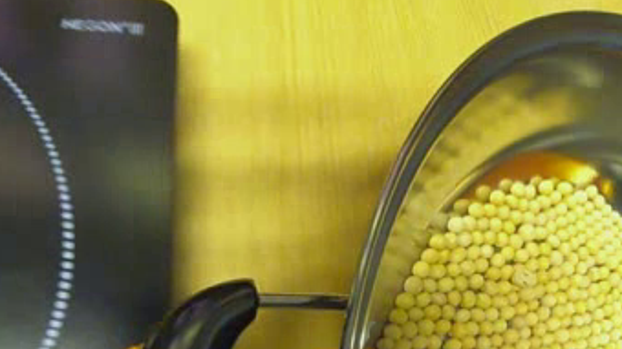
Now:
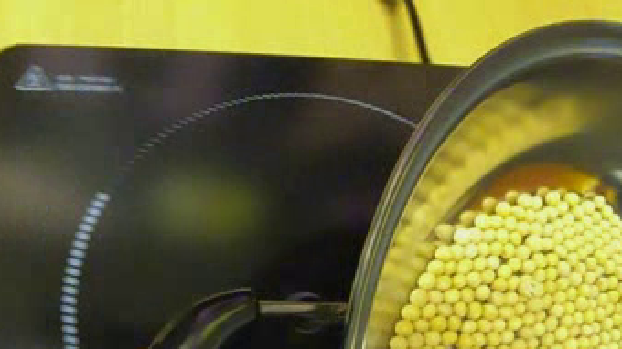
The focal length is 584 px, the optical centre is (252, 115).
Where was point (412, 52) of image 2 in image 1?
out of view
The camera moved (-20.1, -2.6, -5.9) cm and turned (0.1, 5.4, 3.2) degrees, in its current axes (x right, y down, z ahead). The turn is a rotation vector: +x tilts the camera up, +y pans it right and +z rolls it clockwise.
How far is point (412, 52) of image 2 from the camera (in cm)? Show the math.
Same point in image 1: out of view, so can't triangulate
Estimated depth ≈ 34.7 cm
